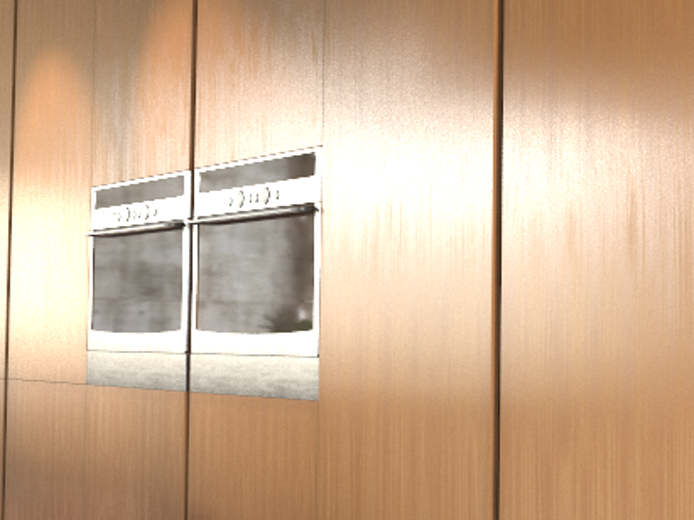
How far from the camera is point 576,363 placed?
12.0 feet

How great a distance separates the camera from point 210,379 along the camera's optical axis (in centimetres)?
527

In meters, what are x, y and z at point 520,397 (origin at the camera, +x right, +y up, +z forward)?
(0.45, -0.36, 3.84)

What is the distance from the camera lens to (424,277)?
4224 millimetres

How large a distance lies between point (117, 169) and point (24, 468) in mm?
1516

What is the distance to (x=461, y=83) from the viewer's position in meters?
4.12

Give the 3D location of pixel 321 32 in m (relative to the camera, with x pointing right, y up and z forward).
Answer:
(-0.08, 0.71, 4.74)

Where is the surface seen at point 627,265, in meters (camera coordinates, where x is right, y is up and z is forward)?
(0.67, -0.01, 3.53)

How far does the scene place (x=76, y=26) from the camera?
638cm

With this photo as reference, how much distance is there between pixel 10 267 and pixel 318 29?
2669 millimetres

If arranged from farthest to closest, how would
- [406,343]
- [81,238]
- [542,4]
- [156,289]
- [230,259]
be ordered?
[81,238]
[156,289]
[230,259]
[406,343]
[542,4]

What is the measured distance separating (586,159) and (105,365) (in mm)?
2873

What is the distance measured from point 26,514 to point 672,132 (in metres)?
4.09

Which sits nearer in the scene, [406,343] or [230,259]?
[406,343]

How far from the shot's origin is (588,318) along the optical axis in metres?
3.64

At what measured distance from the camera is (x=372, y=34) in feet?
14.8

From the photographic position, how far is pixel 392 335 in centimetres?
434

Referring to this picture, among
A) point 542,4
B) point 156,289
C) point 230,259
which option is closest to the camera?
point 542,4

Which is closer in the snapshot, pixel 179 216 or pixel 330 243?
pixel 330 243

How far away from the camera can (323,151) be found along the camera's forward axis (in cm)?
471

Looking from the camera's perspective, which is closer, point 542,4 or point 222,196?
point 542,4

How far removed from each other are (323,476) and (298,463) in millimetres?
154

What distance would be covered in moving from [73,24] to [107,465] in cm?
186
